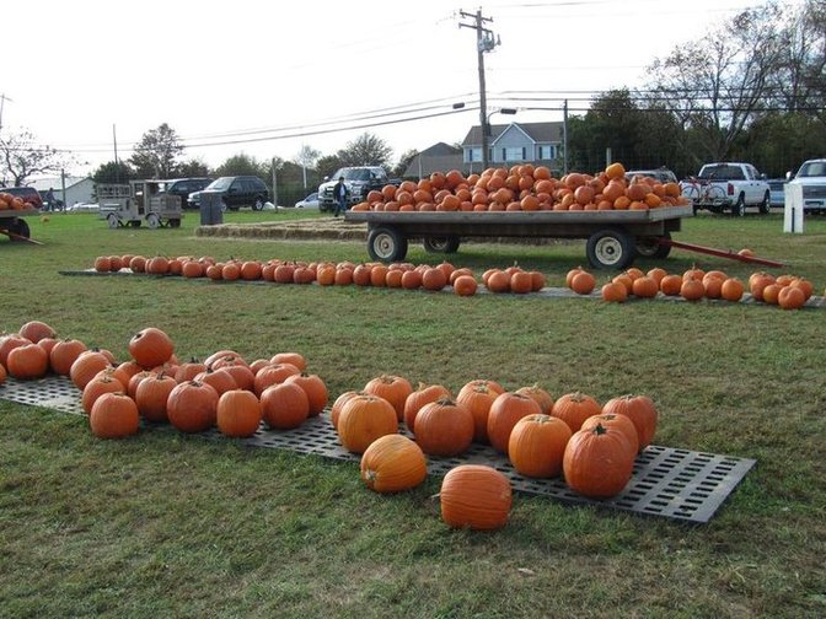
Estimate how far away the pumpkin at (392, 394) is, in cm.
484.4
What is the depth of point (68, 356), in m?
6.199
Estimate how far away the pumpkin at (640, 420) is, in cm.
425.8
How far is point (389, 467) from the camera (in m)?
3.932
